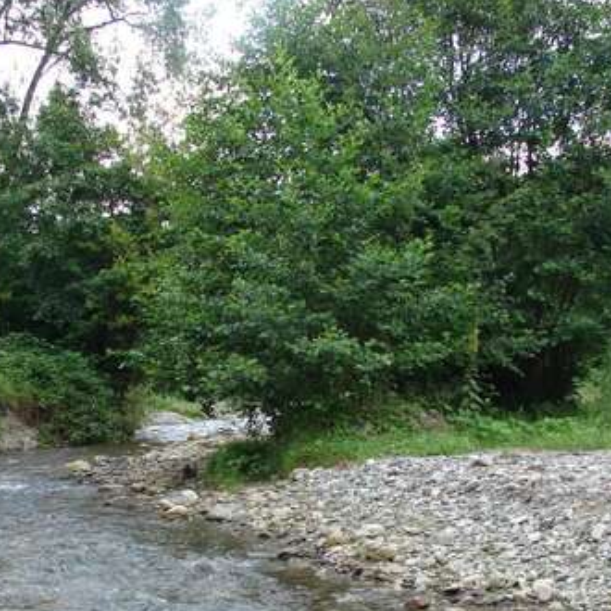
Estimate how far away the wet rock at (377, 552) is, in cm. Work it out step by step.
Edges: (362, 553), (396, 553)
Physical size ≈ 33.1 cm
Apparent size = 396 - 362 = 34 px
Focal length ≈ 910 px
Distance from the camera = focal length × physical size / apparent size = 910 × 33.1 / 34 = 885.9 cm
